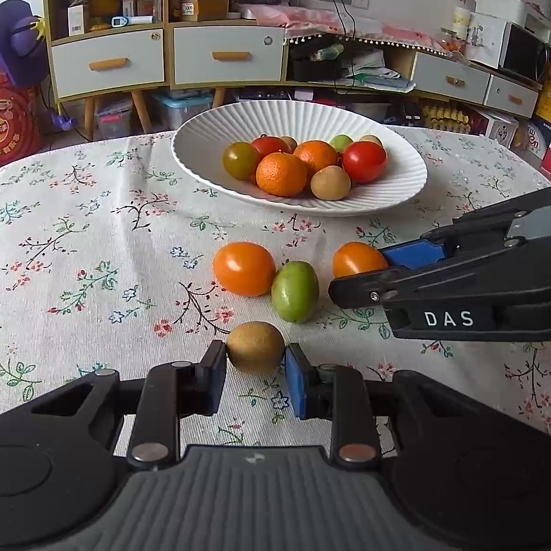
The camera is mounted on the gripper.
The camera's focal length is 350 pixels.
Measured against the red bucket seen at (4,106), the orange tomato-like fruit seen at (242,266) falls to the right in the image.
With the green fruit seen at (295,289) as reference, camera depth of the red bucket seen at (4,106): farther.
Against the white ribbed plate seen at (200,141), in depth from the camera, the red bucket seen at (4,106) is farther.
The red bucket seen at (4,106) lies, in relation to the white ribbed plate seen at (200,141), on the left side of it in the image.
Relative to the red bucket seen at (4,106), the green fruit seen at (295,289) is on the right in the image.
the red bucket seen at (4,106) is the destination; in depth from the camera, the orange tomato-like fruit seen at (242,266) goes farther
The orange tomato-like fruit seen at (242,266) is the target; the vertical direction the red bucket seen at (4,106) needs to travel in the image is down.
